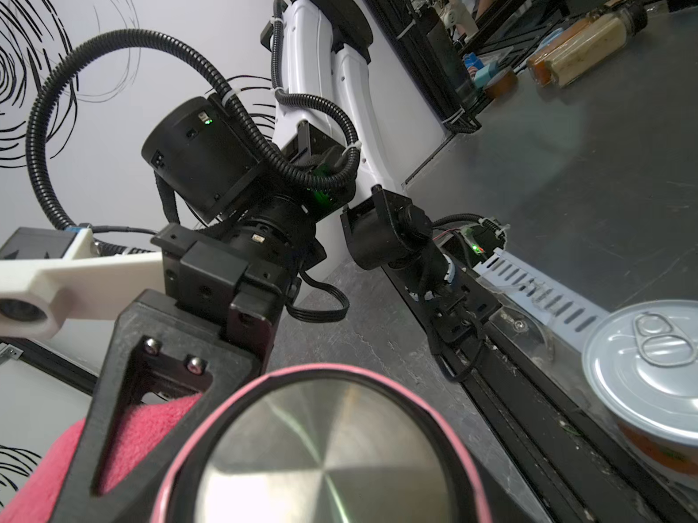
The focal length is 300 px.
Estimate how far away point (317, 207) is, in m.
0.246
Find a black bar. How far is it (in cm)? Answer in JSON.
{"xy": [42, 361], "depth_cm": 69.1}
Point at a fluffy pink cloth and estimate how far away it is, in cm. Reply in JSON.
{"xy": [148, 422], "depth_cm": 12.0}
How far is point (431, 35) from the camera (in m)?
0.595
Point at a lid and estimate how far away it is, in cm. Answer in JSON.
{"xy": [667, 354], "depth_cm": 16.1}
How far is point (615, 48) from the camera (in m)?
0.429
